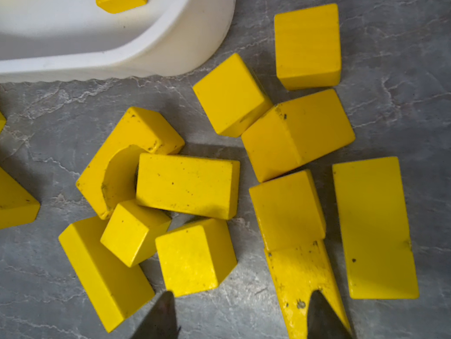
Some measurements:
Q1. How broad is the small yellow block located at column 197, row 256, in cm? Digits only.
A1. 3.9

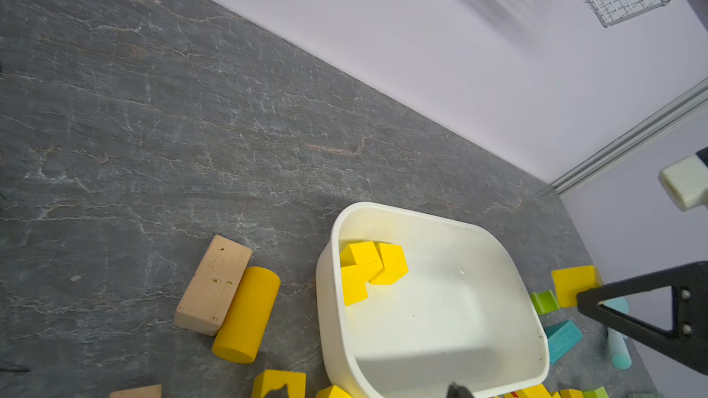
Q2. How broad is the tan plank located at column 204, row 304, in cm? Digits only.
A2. 2.9

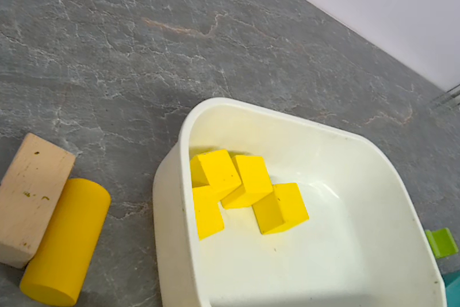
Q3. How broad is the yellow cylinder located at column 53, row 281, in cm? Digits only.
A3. 2.7

